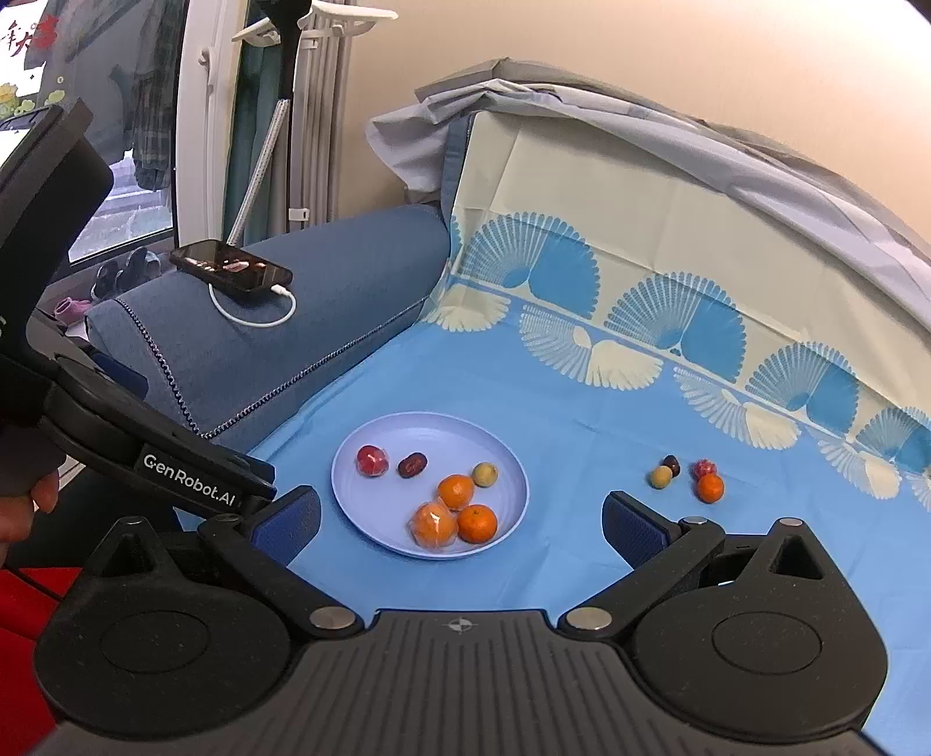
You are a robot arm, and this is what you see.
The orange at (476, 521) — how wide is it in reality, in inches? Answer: approx. 1.4 in
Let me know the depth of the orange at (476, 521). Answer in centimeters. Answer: approx. 38.8 cm
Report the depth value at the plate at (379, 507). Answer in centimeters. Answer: approx. 41.3 cm
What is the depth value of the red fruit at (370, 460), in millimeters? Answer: approx. 432 mm
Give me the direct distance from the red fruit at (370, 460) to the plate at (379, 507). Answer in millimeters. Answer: approx. 49 mm
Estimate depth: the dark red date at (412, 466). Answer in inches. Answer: approx. 17.7 in
